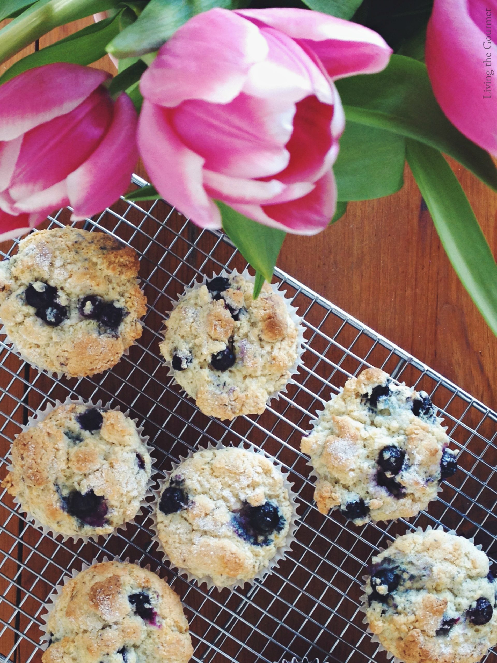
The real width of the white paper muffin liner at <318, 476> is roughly 7.5 cm.
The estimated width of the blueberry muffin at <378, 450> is 7.1 cm.
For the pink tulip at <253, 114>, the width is 6.4 cm.
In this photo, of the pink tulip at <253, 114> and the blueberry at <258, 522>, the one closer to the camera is the pink tulip.
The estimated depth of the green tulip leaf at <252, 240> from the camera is 34.6 cm.
